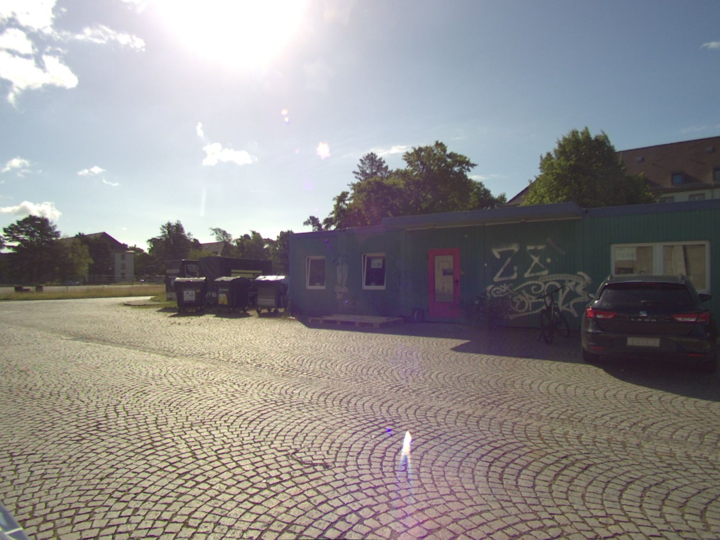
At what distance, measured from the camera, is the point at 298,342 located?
35.0 ft

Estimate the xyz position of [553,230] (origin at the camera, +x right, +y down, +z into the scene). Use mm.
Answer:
(4940, -978, 11842)

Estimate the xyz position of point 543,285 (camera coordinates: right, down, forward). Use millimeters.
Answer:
(4745, 388, 11974)

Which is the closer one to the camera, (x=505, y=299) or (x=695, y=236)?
(x=695, y=236)

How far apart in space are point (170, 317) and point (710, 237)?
58.1ft

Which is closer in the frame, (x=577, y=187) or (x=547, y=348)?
(x=547, y=348)

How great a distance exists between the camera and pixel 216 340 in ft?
37.1

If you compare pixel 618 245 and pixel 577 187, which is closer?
pixel 618 245

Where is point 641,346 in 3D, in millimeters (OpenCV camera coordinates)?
(3838, 1019, 6391)

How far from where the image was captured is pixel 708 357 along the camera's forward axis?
6.24m

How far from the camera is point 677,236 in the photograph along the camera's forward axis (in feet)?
34.5

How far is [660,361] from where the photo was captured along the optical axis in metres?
6.39

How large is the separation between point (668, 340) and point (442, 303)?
29.3 ft

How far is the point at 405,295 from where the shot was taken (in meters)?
14.1

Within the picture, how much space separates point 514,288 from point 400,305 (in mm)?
3478

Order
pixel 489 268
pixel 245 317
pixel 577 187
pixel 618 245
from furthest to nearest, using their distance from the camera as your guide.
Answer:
1. pixel 577 187
2. pixel 245 317
3. pixel 489 268
4. pixel 618 245

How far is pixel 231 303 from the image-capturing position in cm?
1753

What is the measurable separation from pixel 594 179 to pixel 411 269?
2574 centimetres

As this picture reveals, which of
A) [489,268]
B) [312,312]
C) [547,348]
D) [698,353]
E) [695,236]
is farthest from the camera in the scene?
[312,312]

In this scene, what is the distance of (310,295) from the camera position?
16158mm

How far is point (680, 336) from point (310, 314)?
1157 centimetres

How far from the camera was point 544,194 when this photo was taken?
34.1 metres

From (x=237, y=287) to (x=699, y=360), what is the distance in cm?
1483
